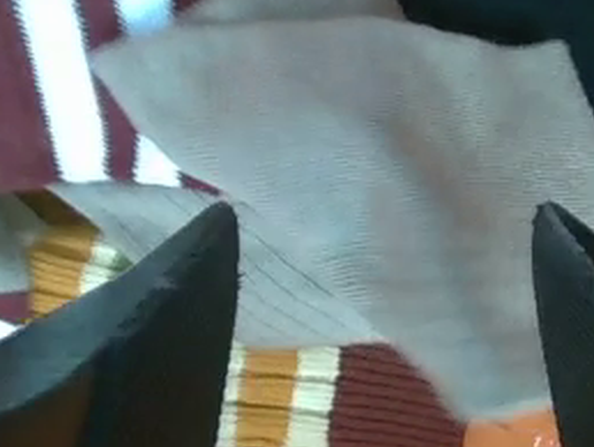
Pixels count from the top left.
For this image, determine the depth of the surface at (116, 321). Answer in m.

About 0.098 meters

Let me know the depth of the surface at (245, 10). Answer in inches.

About 7.1 inches

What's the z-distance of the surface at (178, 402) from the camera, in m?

About 0.112 meters

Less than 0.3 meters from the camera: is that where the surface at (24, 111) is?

Yes

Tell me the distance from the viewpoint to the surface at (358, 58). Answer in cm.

About 18.0 centimeters

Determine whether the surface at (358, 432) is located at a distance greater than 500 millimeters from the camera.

No

